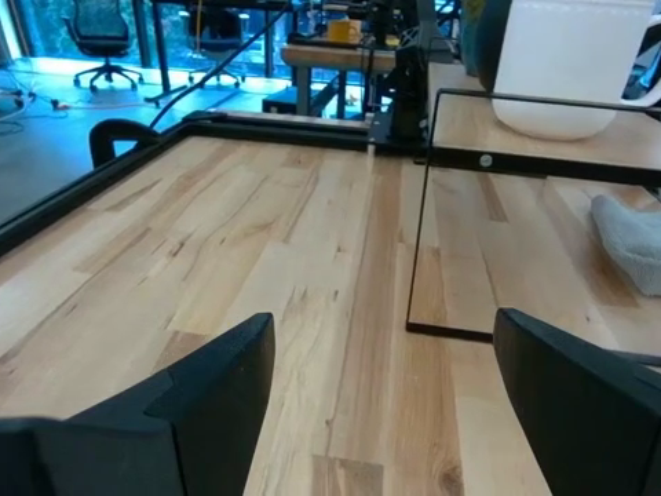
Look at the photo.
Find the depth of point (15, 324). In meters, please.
0.336 meters

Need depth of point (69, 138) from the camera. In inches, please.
130.4 inches

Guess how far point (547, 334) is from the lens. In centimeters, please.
8.7 centimeters

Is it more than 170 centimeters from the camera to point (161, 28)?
yes

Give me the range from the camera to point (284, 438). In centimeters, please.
26.4 centimeters

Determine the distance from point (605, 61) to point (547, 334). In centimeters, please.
27.0 centimeters

